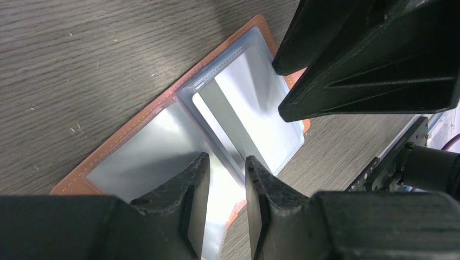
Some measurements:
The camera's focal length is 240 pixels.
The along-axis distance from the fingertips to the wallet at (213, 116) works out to 0.6 inches.
